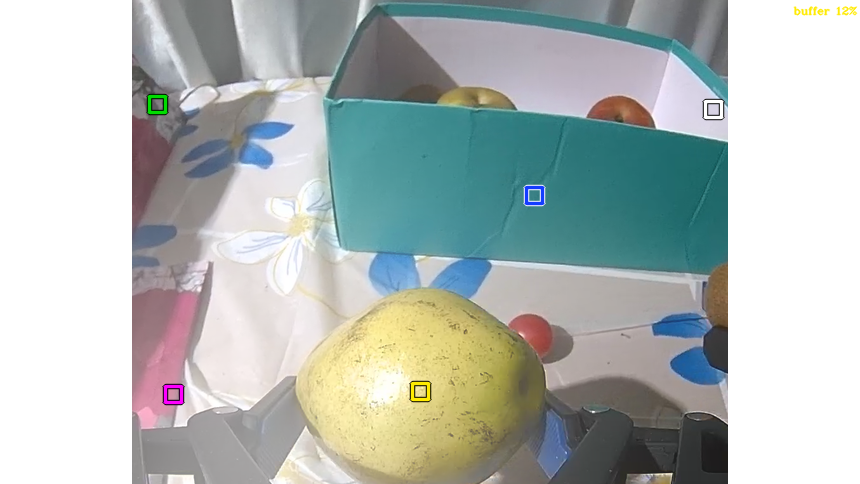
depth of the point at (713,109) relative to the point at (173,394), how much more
10.9 centimetres

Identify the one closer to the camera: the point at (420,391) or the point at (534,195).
the point at (420,391)

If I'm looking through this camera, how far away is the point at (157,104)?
38.4 centimetres

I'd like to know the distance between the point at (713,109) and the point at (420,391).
35.9 centimetres

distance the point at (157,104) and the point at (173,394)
29.5 centimetres

